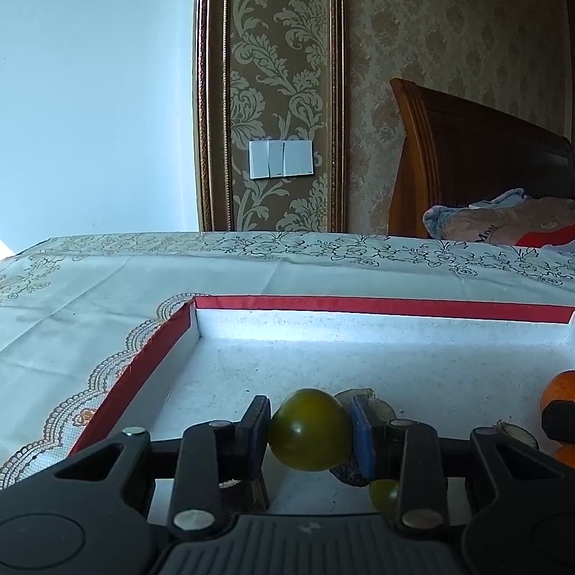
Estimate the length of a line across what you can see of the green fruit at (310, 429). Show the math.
Real size ≈ 3.0 cm
Opposite edges: (310, 388), (310, 471)
Apparent size = 471 - 388 = 83 px
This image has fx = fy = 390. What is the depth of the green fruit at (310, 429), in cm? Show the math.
Distance from the camera = focal length · real size / apparent size = 390 · 3.0 / 83 = 14.1 cm
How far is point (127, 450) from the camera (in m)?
0.082
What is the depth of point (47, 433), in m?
0.192
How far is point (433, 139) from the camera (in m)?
1.083
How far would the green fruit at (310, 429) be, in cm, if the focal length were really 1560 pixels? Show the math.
Distance from the camera = focal length · real size / apparent size = 1560 · 3.0 / 83 = 56.4 cm
